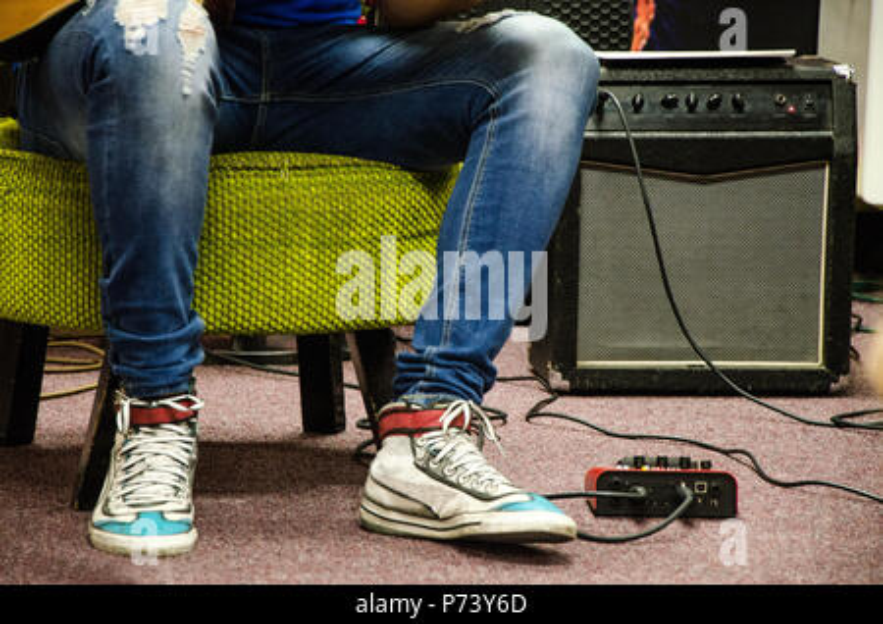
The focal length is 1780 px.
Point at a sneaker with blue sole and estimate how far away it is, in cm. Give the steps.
Position in the image: (450, 481)
Endpoints: (379, 450), (573, 538)
Span in the image = √((573 - 379)² + (538 - 450)²) = 213 px
Physical span ≈ 23.4 cm
Distance = focal length × physical span / span in the image = 1780 × 23.4 / 213 = 195.5 cm
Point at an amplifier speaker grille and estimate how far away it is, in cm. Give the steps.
Position in the image: (707, 267)
Endpoints: (579, 279), (823, 258)
Span in the image = √((823 - 579)² + (279 - 258)²) = 245 px
Physical span ≈ 37.5 cm
Distance = focal length × physical span / span in the image = 1780 × 37.5 / 245 = 272.4 cm
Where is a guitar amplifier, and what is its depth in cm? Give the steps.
Position in the image: (711, 226)
Endpoints: (628, 391), (797, 61)
Span in the image = √((797 - 628)² + (391 - 61)²) = 371 px
Physical span ≈ 56.7 cm
Distance = focal length × physical span / span in the image = 1780 × 56.7 / 371 = 272.0 cm
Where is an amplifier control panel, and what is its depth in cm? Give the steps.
Position in the image: (717, 106)
Endpoints: (595, 108), (829, 106)
Span in the image = √((829 - 595)² + (108 - 106)²) = 234 px
Physical span ≈ 35.3 cm
Distance = focal length × physical span / span in the image = 1780 × 35.3 / 234 = 268.5 cm
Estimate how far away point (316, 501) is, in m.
2.08
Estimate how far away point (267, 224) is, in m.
2.06
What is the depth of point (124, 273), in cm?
190.7
